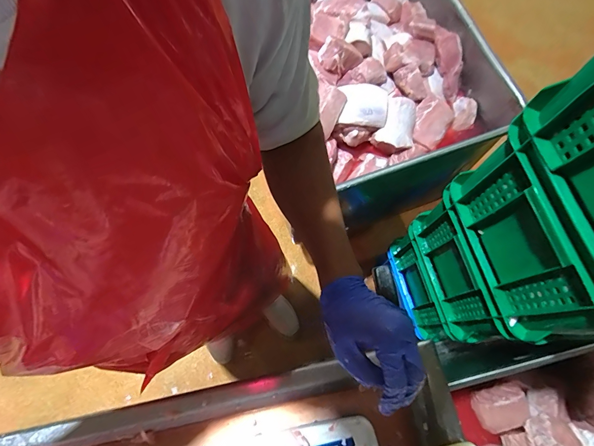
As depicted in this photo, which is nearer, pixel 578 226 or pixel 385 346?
pixel 385 346

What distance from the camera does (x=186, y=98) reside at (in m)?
0.169

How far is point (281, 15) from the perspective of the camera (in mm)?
223

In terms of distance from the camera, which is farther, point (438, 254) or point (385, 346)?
point (438, 254)

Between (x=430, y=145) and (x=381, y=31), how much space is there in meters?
0.414

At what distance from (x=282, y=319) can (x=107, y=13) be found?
1.319 metres

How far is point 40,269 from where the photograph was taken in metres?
0.187

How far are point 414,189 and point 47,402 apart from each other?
5.321ft

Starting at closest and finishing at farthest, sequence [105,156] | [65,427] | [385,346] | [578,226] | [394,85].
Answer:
[105,156] < [385,346] < [578,226] < [65,427] < [394,85]

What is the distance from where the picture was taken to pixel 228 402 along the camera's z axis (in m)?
0.510

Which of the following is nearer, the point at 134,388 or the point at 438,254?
the point at 438,254

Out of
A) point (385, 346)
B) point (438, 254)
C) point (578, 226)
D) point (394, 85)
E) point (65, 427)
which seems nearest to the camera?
point (385, 346)

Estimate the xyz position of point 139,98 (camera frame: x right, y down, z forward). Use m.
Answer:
(-0.074, -0.059, 0.159)

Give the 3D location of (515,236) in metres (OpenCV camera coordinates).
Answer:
(0.385, 0.024, 0.596)

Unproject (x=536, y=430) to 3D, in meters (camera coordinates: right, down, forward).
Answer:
(0.731, 0.635, 1.033)

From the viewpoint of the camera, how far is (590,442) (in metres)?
1.007

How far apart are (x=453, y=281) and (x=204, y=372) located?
99.3 centimetres

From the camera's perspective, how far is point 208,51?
0.171 meters

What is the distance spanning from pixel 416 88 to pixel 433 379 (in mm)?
806

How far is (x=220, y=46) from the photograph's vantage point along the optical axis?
174 mm

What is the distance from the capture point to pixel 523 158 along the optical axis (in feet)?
1.682

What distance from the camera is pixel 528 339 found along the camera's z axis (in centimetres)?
62.1

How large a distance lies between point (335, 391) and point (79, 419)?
390 mm
